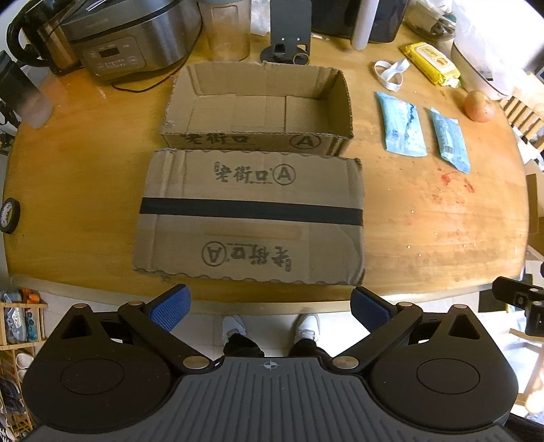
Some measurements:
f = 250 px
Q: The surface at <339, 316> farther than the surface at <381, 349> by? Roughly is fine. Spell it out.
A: ninety-two centimetres
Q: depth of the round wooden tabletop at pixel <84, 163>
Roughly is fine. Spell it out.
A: thirty-three centimetres
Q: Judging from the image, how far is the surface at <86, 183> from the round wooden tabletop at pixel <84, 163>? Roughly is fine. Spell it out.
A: four centimetres
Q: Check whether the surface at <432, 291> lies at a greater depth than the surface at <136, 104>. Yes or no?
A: no
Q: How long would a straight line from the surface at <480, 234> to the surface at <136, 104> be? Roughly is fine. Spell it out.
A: sixty-five centimetres
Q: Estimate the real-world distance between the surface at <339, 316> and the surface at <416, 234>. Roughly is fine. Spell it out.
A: seventy-six centimetres
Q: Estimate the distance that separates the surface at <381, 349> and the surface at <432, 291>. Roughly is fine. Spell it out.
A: thirty-two centimetres
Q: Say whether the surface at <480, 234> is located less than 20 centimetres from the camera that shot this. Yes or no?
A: no
